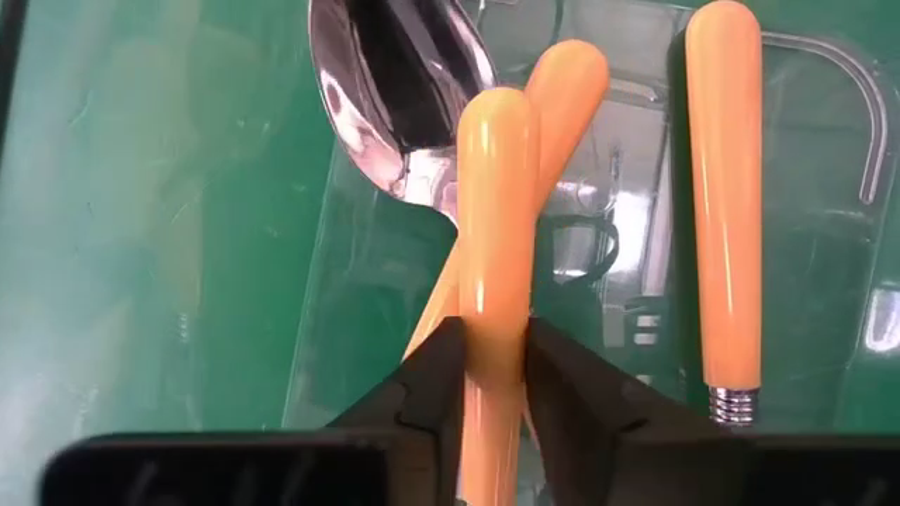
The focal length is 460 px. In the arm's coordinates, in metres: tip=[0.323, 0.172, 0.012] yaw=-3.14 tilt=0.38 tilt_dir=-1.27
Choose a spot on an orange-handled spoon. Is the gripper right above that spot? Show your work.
Orange-handled spoon: pixel (723, 42)
Where the gripper would land: (496, 336)
Gap right in the picture ~ 0.050 m
Gap up in the picture ~ 0.067 m
Picture right, in the arm's axes = (cos(yaw), sin(yaw)) = (cos(-3.14), sin(-3.14)) = (-1.000, -0.002)
Picture up, in the arm's axes = (-sin(yaw), cos(yaw)) = (0.002, -1.000)
Move = gap right * picture right + gap up * picture up = 0.050 * (-1.000, -0.002) + 0.067 * (0.002, -1.000) = (-0.050, -0.067) m
New position = tip + move = (0.323, 0.172) + (-0.050, -0.067) = (0.273, 0.105) m
Length of the move = sqrt((-0.050)**2 + (-0.067)**2) = 0.084 m
Lined up (within 0.02 m)? 0.084 >= 0.02, so no
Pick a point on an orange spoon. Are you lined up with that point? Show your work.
Orange spoon: pixel (498, 146)
Where the gripper would land: (496, 336)
Gap right in the picture ~ 0.001 m
Gap up in the picture ~ 0.040 m
Picture right, in the arm's axes = (cos(yaw), sin(yaw)) = (cos(-3.14), sin(-3.14)) = (-1.000, -0.002)
Picture up, in the arm's axes = (-sin(yaw), cos(yaw)) = (0.002, -1.000)
Move = gap right * picture right + gap up * picture up = 0.001 * (-1.000, -0.002) + 0.040 * (0.002, -1.000) = (-0.001, -0.040) m
New position = tip + move = (0.323, 0.172) + (-0.001, -0.040) = (0.322, 0.132) m
Length of the move = sqrt((-0.001)**2 + (-0.040)**2) = 0.040 m
Lined up (within 0.02 m)? 0.040 >= 0.02, so no
